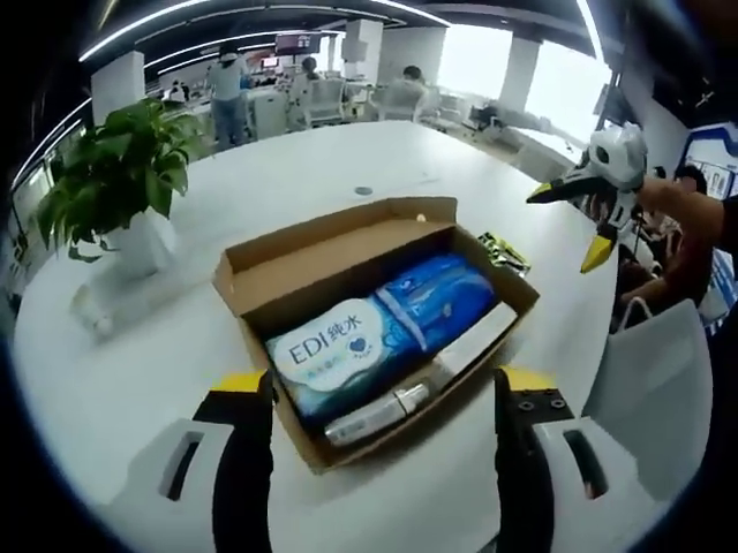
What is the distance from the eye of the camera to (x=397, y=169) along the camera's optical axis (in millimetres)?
640

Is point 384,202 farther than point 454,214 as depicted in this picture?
Yes

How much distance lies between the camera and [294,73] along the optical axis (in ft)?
7.002

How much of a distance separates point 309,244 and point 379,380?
0.240 m

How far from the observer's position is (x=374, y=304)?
0.259 metres

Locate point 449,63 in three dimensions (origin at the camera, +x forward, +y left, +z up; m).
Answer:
(3.682, -1.471, 4.323)

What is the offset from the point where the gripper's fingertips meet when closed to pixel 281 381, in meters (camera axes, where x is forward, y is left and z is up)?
(0.073, 0.089, -0.056)

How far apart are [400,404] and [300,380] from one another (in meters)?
0.099

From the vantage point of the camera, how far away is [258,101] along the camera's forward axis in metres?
2.146

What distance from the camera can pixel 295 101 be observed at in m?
2.305

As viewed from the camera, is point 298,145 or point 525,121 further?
point 525,121

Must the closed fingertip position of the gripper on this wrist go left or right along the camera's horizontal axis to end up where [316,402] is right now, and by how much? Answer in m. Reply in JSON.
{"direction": "left", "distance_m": 0.052}

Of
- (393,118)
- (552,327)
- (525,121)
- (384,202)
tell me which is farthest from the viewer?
(525,121)

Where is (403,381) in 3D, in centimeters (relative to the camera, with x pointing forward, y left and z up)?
(25.4, -2.6, -12.8)

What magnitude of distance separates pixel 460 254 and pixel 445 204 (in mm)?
75

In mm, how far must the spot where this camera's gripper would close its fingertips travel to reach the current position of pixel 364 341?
96

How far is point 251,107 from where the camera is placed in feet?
7.093

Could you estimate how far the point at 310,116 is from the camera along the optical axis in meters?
2.368

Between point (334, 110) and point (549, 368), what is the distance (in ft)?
10.352

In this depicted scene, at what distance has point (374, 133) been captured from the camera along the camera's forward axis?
2.938ft

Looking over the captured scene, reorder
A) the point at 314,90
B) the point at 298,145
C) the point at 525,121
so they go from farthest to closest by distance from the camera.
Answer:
the point at 525,121, the point at 314,90, the point at 298,145

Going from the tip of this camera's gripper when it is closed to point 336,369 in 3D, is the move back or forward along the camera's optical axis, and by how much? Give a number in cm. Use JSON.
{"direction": "forward", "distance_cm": 7.5}

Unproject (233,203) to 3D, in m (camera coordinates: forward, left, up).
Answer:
(0.473, 0.333, 0.147)

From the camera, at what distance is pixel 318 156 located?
675mm

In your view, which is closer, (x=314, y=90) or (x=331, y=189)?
(x=331, y=189)

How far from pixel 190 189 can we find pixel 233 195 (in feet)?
0.637

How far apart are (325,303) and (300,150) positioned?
64.9 cm
